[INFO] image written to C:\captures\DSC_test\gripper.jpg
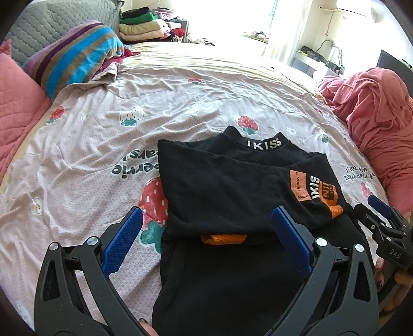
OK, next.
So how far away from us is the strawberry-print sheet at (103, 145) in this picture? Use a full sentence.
The strawberry-print sheet at (103, 145) lies at roughly 25.9 cm from the camera.
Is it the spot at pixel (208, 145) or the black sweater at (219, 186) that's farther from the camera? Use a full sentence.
Between the spot at pixel (208, 145) and the black sweater at (219, 186), the object deeper in the scene is the spot at pixel (208, 145).
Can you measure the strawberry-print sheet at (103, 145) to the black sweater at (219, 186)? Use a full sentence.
The 3D distance between the strawberry-print sheet at (103, 145) and the black sweater at (219, 186) comes to 23.0 cm.
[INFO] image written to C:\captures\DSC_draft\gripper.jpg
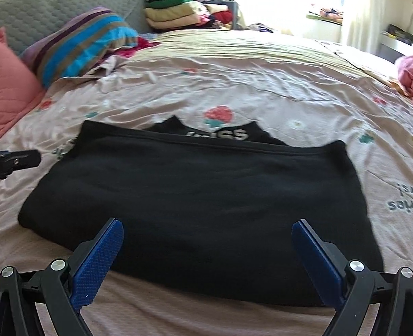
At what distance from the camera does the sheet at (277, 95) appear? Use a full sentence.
The estimated depth of the sheet at (277, 95) from the camera is 42.7 cm.
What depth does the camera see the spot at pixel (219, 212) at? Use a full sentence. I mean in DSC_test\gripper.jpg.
The depth of the spot at pixel (219, 212) is 19.3 cm.
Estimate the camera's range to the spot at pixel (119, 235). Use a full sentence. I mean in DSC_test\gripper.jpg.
Judging by eye, the spot at pixel (119, 235) is 7.4 cm from the camera.
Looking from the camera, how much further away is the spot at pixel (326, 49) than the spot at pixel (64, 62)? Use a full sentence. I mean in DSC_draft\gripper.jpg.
Along the optical axis, the spot at pixel (326, 49) is offset behind the spot at pixel (64, 62) by 43.0 cm.
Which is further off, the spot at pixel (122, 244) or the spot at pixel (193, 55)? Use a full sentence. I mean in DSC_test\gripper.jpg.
Out of the spot at pixel (122, 244) and the spot at pixel (193, 55), the one further from the camera is the spot at pixel (193, 55).
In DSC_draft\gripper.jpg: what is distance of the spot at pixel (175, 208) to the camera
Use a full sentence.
The scene depth at the spot at pixel (175, 208) is 21.2 cm.
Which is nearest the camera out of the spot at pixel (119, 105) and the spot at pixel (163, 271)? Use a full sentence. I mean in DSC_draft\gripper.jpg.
Between the spot at pixel (119, 105) and the spot at pixel (163, 271), the one closer to the camera is the spot at pixel (163, 271).
